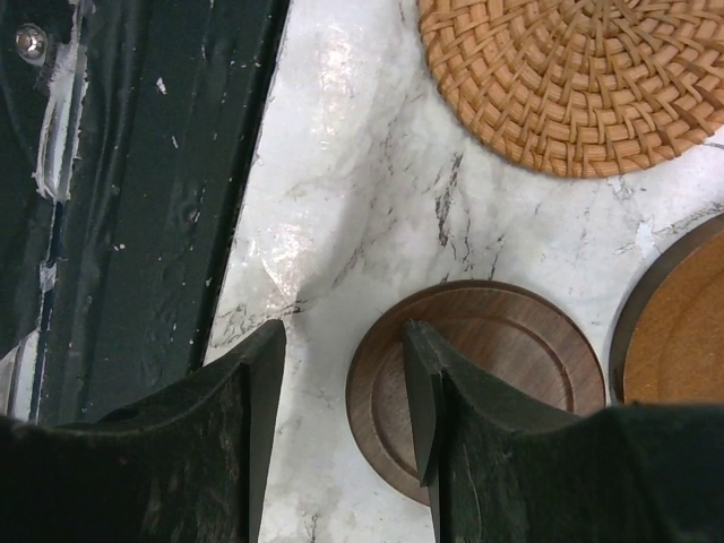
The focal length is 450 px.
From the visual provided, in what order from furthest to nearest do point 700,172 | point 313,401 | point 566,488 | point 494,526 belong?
point 313,401, point 700,172, point 494,526, point 566,488

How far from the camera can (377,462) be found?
0.554 ft

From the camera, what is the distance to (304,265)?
0.521ft

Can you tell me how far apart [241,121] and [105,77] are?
49mm

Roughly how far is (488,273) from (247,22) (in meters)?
0.115

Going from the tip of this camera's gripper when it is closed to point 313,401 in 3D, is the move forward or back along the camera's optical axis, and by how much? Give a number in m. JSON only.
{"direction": "forward", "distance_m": 0.021}

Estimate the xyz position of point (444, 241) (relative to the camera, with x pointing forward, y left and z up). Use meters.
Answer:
(0.152, -0.027, 0.011)

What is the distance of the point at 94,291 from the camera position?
0.556 ft

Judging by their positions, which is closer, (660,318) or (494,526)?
(494,526)

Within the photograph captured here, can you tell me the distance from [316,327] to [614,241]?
0.106 meters

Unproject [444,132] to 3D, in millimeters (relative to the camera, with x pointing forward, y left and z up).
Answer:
(144, -26, 45)

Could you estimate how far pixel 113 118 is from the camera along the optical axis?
154mm

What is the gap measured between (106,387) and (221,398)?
125 millimetres

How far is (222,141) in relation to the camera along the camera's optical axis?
0.153 m

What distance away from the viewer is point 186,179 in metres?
0.157

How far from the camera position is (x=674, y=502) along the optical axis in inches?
1.20

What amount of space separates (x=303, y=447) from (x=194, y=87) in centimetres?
13.8

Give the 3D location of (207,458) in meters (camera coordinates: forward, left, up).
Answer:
(0.070, 0.025, -0.029)

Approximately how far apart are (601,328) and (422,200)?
76 millimetres

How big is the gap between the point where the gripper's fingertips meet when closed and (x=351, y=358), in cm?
2.0

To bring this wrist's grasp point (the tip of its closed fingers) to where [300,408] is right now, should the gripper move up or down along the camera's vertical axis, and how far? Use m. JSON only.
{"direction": "down", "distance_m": 0.034}

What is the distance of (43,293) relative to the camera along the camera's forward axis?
0.171 metres

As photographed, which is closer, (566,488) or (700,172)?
(566,488)

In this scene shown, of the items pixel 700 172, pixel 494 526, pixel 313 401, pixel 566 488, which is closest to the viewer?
pixel 566 488

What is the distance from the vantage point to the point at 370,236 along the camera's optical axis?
0.154 meters

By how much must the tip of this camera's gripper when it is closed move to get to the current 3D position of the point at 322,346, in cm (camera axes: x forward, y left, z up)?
(1.6, 0.8, -0.9)

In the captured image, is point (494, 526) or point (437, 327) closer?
point (494, 526)
